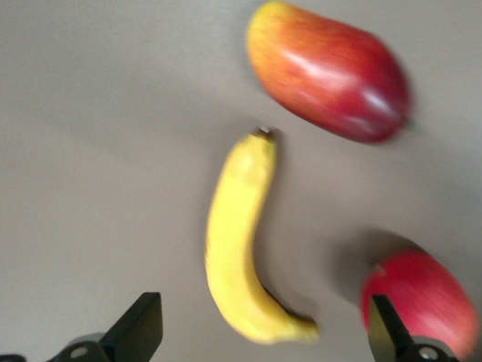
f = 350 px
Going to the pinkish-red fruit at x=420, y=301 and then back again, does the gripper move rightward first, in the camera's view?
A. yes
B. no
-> A
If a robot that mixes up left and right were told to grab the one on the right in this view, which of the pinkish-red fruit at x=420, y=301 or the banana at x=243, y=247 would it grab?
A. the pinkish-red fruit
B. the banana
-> B
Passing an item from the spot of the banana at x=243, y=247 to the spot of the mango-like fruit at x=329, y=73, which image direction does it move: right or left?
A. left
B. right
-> B
